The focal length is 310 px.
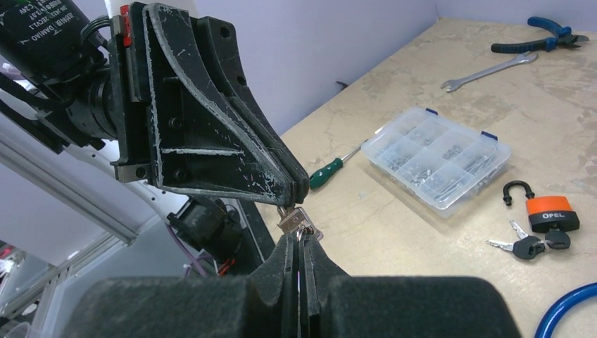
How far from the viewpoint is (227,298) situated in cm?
3.6

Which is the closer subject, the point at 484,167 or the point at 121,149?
the point at 121,149

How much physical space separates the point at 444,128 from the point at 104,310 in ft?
1.788

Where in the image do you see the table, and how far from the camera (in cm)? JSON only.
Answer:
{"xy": [415, 246], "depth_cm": 43.9}

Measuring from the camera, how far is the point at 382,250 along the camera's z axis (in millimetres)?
458

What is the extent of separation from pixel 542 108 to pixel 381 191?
0.958 ft

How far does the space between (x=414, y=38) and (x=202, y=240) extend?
748 millimetres

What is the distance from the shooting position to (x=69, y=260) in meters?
0.922

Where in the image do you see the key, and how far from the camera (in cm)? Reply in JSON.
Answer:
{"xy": [530, 246], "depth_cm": 35.9}

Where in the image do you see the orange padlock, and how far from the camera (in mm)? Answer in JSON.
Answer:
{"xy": [552, 214], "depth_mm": 360}

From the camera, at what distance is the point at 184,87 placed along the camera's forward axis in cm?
17.0

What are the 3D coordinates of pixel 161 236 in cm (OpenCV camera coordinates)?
(-34.7, 15.5, 74.0)

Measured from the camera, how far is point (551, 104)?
1.610 feet

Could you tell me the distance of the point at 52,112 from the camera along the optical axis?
0.787 ft

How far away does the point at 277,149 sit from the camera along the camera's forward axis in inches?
6.19

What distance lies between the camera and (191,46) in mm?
164

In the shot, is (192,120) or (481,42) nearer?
(192,120)

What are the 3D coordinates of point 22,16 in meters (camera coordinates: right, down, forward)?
(-0.165, -0.092, 0.177)

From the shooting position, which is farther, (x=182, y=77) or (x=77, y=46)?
(x=77, y=46)

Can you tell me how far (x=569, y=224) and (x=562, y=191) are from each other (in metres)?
0.063
